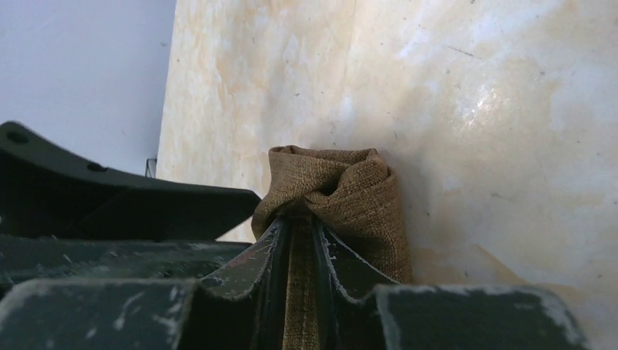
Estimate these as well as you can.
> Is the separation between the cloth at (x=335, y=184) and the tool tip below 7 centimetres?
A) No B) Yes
B)
